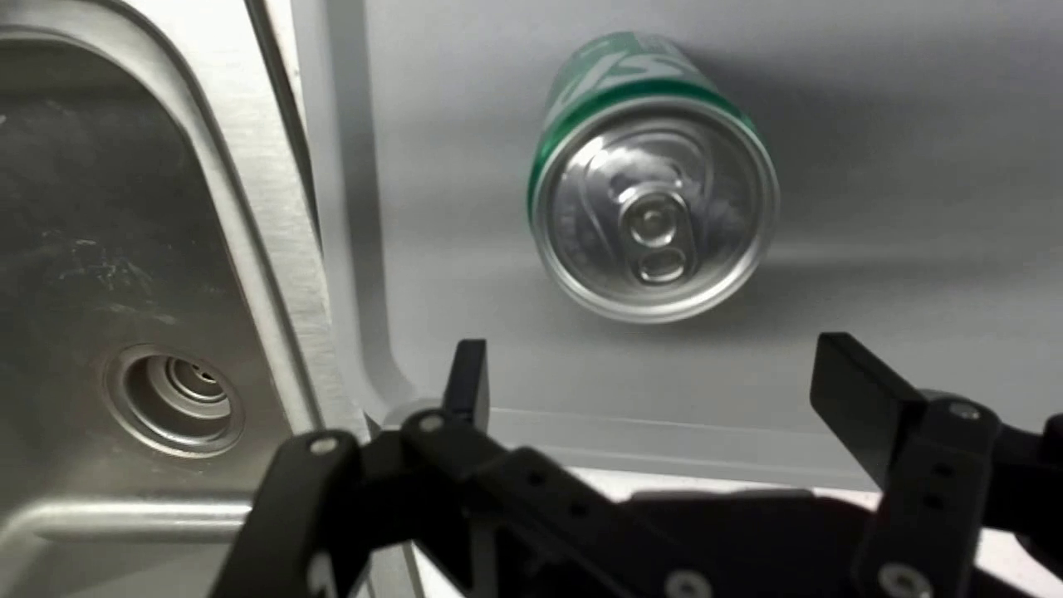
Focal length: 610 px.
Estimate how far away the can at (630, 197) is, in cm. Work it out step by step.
Actual span ≈ 5.6 cm
Edges: (552, 276), (727, 99)
Span in the image = sqrt((727 - 552)^2 + (276 - 99)^2) = 249 px
Depth = focal length * actual span / span in the image = 610 * 5.6 / 249 = 13.7 cm
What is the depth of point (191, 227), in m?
0.410
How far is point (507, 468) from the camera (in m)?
0.095
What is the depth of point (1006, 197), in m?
0.236
